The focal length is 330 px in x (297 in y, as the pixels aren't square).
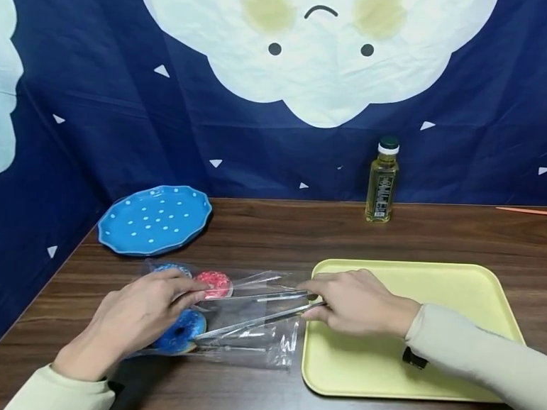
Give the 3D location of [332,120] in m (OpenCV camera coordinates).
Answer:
(0.098, -0.157, 0.544)

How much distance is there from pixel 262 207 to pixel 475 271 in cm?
43.4

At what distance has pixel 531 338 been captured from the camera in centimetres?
44.2

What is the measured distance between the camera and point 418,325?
360 mm

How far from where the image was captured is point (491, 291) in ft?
1.604

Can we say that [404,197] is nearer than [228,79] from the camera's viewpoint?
No

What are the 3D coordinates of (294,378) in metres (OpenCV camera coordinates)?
(0.029, 0.251, 0.457)

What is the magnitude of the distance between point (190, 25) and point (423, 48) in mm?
329

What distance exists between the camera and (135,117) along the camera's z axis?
636 mm

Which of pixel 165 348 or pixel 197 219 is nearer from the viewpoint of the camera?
pixel 165 348

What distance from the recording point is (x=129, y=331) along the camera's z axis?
385 millimetres

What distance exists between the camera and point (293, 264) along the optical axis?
0.581 meters

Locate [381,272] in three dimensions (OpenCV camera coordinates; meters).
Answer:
(0.179, 0.125, 0.538)

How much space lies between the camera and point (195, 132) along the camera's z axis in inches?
24.61

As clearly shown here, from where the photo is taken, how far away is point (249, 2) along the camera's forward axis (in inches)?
17.39

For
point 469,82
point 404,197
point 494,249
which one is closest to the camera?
point 469,82

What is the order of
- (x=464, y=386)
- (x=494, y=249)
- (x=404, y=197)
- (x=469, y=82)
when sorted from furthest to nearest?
(x=404, y=197) → (x=494, y=249) → (x=469, y=82) → (x=464, y=386)

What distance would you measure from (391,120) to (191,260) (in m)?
0.436

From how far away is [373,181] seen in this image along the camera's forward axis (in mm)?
588

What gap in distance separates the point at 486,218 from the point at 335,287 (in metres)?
0.426

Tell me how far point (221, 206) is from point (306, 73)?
1.221 ft

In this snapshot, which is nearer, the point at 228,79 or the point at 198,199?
the point at 228,79

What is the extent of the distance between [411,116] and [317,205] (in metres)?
0.286
